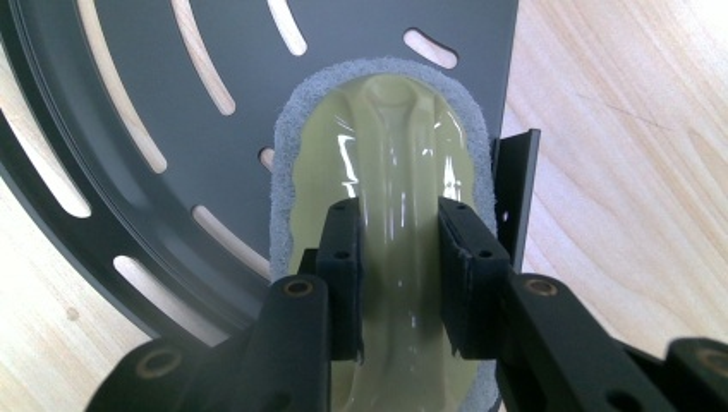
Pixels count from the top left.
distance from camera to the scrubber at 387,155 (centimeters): 9.3
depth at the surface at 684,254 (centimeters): 17.2
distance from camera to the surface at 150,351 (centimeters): 6.0
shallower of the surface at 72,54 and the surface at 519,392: surface at 519,392
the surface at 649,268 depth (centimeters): 17.2
